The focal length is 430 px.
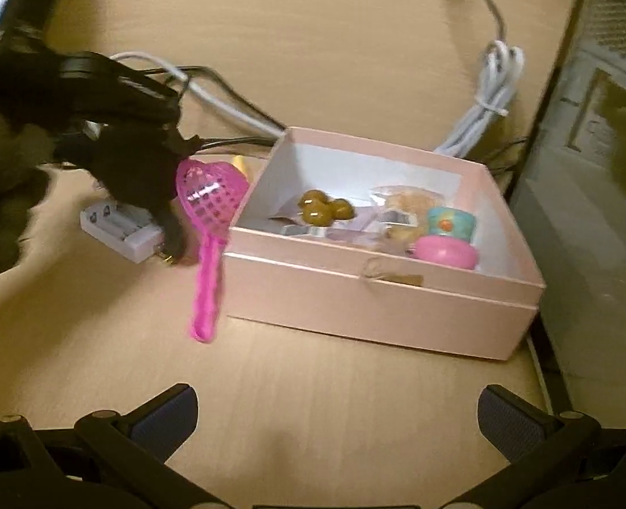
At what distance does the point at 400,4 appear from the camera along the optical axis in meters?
0.37

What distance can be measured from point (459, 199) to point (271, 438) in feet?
0.97

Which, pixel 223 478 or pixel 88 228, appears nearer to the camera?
pixel 223 478

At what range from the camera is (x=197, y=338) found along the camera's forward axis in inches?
10.02

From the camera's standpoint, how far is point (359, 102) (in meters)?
0.43

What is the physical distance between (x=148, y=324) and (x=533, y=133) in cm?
34.1

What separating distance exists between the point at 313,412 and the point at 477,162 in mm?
282

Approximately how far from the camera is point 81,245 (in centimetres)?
30.8

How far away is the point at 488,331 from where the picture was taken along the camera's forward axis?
255mm

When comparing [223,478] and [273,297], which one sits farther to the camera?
[273,297]

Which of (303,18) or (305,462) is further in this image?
(303,18)

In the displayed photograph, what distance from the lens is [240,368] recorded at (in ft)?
0.80

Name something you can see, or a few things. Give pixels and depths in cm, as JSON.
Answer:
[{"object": "pink box", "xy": [376, 288], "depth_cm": 25.1}]

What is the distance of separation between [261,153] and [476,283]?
0.32 metres

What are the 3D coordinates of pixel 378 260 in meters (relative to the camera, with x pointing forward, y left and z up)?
(0.242, -0.036, -0.003)

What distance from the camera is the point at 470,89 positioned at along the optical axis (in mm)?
399

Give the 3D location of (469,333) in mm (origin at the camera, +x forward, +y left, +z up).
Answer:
(259, -99, -49)

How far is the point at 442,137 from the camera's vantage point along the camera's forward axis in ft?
1.42
